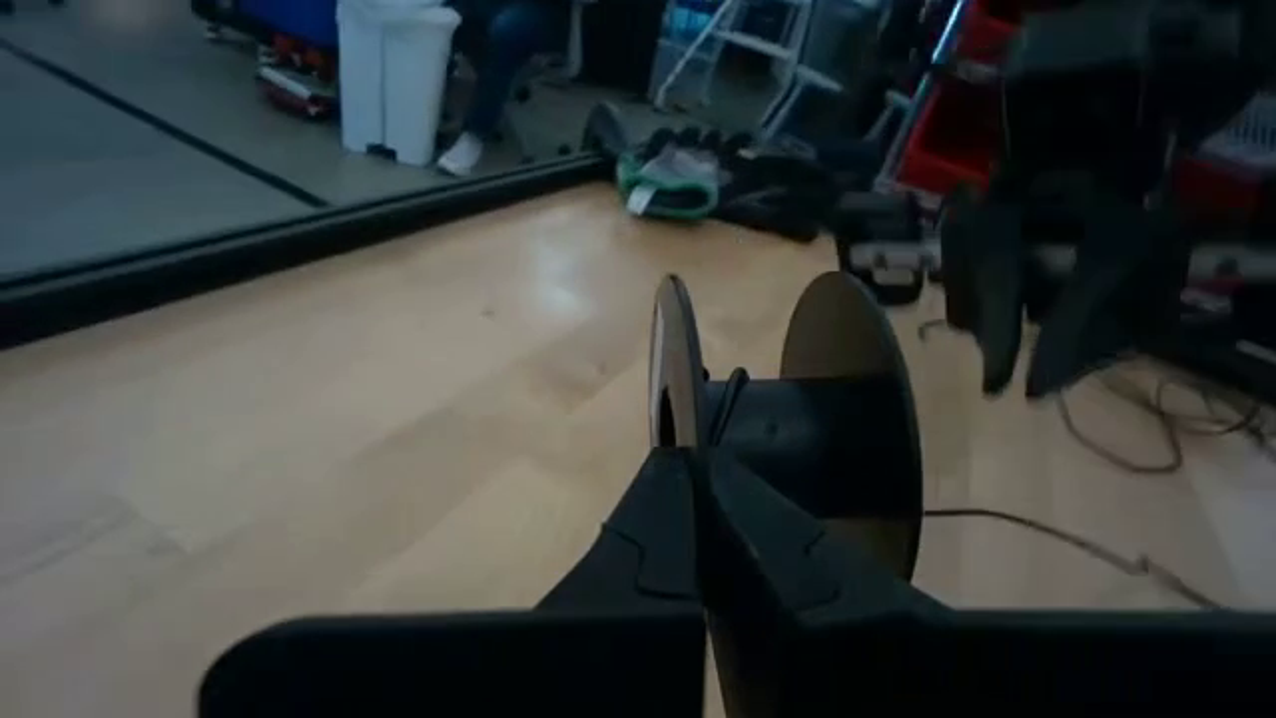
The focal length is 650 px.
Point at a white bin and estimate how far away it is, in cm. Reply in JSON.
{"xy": [391, 32], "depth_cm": 241.8}
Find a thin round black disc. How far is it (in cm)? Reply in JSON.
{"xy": [840, 342], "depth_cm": 15.1}
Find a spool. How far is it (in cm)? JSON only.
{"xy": [818, 427], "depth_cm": 13.8}
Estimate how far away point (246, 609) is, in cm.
17.5
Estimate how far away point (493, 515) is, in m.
0.225
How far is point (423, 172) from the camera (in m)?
2.670
